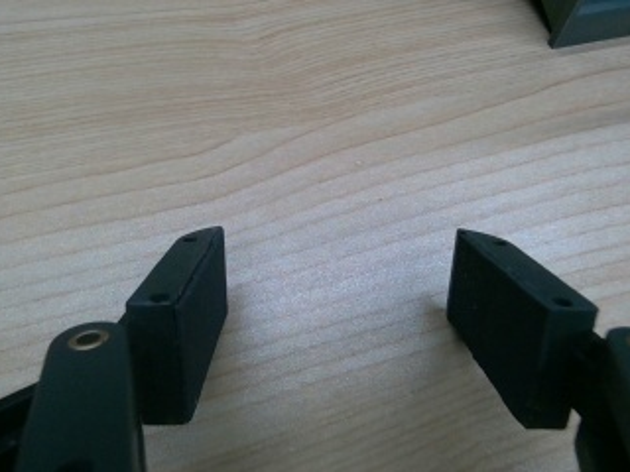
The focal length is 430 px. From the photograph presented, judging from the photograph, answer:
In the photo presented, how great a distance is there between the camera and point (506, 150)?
13.8cm

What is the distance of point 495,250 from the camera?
0.08m

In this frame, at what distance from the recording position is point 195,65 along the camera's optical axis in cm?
15.5

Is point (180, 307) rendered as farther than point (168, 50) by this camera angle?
No

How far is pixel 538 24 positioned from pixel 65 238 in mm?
190

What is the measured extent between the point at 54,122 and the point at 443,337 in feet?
0.45

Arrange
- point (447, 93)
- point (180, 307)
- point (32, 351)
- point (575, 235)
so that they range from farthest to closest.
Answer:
point (447, 93), point (575, 235), point (32, 351), point (180, 307)

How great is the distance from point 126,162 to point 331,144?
0.213 feet

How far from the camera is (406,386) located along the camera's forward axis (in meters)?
0.10

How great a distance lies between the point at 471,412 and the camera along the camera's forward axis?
97 mm

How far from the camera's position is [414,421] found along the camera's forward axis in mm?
96

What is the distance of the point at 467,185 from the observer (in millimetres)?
130

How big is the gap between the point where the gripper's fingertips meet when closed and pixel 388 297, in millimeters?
17

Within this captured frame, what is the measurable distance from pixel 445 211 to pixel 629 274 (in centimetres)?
4.9

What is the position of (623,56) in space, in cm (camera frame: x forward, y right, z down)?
(16.4, 11.5, -6.7)

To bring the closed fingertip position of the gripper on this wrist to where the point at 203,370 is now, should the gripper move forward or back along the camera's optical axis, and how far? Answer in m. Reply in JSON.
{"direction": "back", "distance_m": 0.036}

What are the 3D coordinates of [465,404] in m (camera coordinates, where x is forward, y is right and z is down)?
(0.098, 0.034, 0.038)

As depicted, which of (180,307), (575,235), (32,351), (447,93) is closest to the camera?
(180,307)

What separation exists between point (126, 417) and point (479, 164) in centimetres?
12.1

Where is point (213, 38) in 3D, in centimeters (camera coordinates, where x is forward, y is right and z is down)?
(16.3, -3.9, -7.7)

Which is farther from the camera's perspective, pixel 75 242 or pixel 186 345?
pixel 75 242

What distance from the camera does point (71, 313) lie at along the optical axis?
105 millimetres

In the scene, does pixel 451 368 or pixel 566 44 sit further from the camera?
pixel 566 44

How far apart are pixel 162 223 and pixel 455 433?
92 mm

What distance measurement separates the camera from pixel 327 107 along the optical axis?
146 mm

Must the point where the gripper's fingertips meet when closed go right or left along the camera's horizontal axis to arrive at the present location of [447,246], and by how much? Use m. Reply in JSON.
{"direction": "right", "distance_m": 0.031}

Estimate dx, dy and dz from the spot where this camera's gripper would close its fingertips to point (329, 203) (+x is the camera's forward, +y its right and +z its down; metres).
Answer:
(0.013, -0.001, -0.016)
